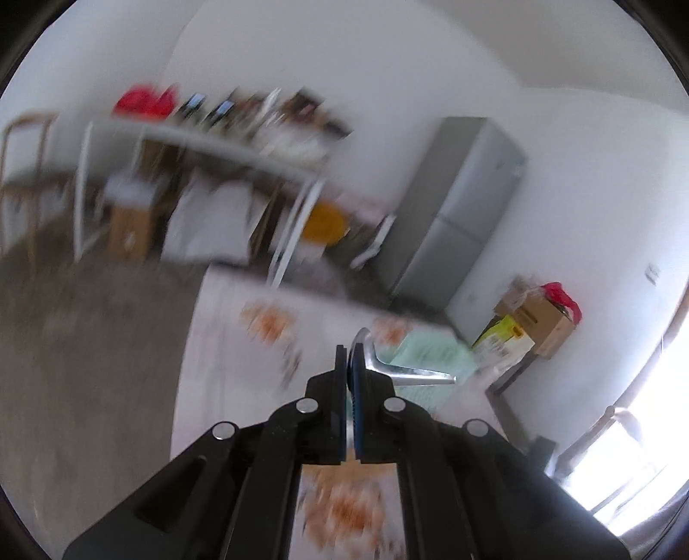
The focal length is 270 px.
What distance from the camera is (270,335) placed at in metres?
0.454

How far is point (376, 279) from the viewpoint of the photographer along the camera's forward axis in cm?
229.1

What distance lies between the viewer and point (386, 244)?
2.317 m

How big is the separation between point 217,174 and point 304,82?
101.5 cm

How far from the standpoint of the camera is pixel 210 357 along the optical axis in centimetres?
35.2

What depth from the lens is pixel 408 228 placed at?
2.078 metres

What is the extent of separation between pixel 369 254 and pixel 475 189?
1.040 m

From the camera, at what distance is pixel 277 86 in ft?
5.188

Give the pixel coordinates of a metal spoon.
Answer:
[405,372]

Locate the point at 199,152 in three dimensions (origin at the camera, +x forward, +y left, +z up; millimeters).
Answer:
(1611, 1117, 1054)

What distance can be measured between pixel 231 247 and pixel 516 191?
88.52 inches

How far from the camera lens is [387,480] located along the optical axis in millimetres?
297

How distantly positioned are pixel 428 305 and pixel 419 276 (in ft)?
1.114

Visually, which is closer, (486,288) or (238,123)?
(238,123)

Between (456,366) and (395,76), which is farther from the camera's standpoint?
(395,76)

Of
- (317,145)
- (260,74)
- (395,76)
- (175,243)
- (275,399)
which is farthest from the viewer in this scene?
(395,76)

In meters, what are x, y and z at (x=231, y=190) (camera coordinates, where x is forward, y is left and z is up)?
(1.306, 0.635, 0.554)

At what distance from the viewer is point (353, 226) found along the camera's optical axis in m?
2.051

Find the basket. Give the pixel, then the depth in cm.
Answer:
(430, 349), 40.4 cm
